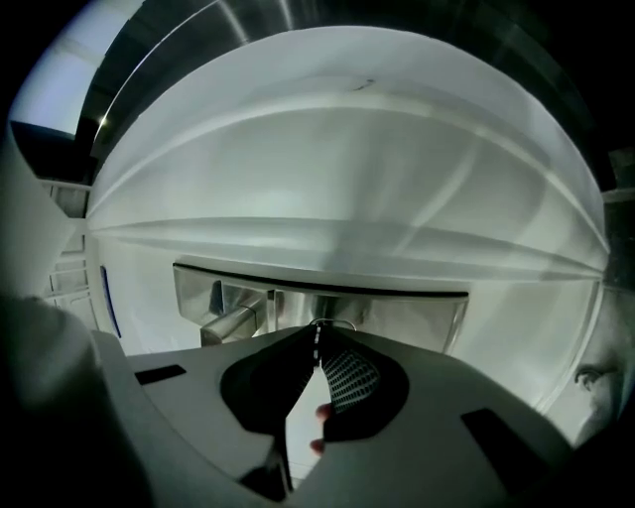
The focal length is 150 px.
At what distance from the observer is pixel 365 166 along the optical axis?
7.2cm

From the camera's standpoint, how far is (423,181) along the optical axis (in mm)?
69

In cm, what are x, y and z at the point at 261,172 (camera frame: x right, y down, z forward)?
(-3.4, -4.9, 8.1)

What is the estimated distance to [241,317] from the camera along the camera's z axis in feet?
0.399

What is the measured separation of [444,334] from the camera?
0.104 metres

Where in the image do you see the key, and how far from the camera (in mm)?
(320, 327), 100 mm

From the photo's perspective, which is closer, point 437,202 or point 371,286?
point 437,202

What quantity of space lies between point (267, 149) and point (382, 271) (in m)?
0.103

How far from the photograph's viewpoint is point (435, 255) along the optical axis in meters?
0.081

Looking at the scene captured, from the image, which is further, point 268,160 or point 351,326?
point 351,326

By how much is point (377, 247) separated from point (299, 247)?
0.048 metres

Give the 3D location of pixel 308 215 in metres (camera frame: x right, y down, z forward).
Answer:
(-0.006, -0.022, 0.087)

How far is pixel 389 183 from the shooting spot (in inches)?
2.85

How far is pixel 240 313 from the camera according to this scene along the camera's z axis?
0.408 feet

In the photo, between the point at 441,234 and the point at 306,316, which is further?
the point at 306,316

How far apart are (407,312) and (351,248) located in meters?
0.081

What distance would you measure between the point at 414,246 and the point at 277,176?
0.091m

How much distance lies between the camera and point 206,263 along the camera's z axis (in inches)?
5.26
